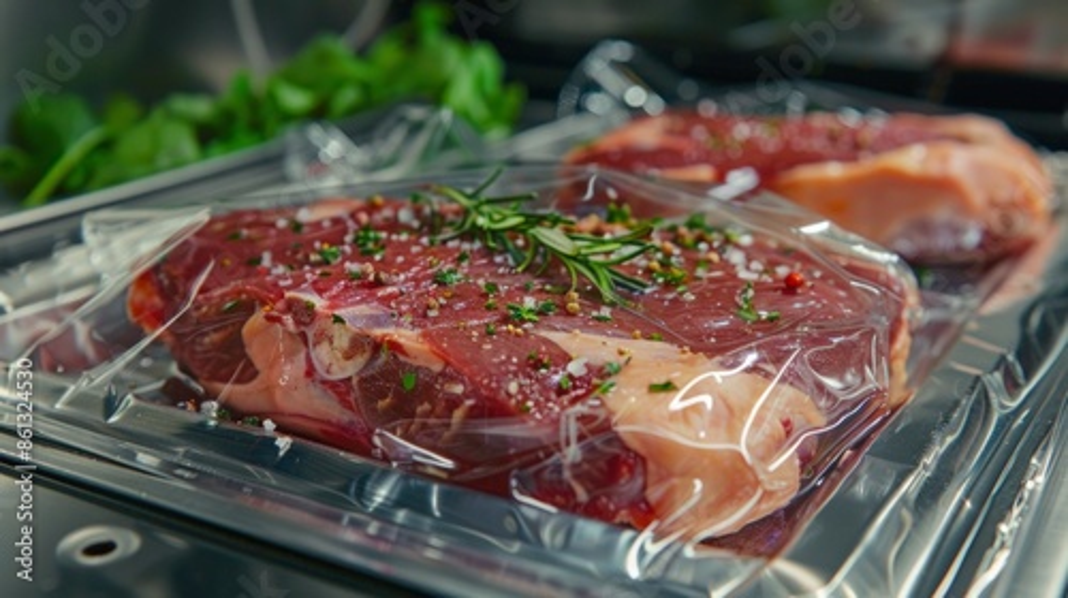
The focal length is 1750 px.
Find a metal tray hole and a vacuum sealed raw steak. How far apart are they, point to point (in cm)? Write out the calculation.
Metal tray hole: pixel (99, 545), depth ~ 39.1 cm
Vacuum sealed raw steak: pixel (545, 338), depth ~ 41.0 cm
Offset across the image ~ 11.0 cm
Depth offset = 41.0 - 39.1 = 1.9 cm
Total distance = sqrt(offset across the image**2 + depth offset**2) = sqrt(11.0**2 + 1.9**2) = 11.2 cm
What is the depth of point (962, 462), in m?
0.416
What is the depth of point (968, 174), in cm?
60.5
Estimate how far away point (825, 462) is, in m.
0.413
